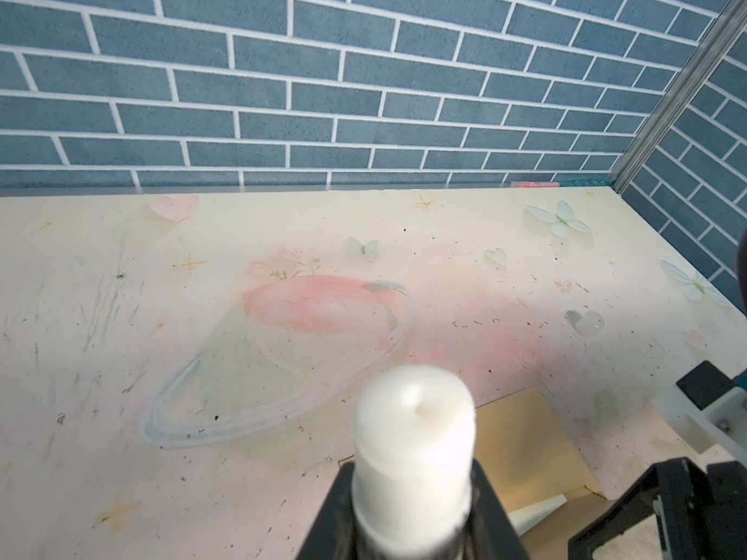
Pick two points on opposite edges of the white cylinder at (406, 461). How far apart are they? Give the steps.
True size ≈ 2.1 cm
Edge pixels: (355, 458), (471, 465)
Size in pixels = √((471 - 355)² + (465 - 458)²) = 116 px
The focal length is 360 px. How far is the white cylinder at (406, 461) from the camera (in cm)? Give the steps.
Depth = focal length · true size / size in pixels = 360 · 2.1 / 116 = 6.5 cm
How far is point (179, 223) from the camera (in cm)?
42.9
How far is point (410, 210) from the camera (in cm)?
55.2
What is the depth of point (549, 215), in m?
0.639
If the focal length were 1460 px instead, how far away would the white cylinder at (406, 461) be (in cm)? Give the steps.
Depth = focal length · true size / size in pixels = 1460 · 2.1 / 116 = 26.4 cm
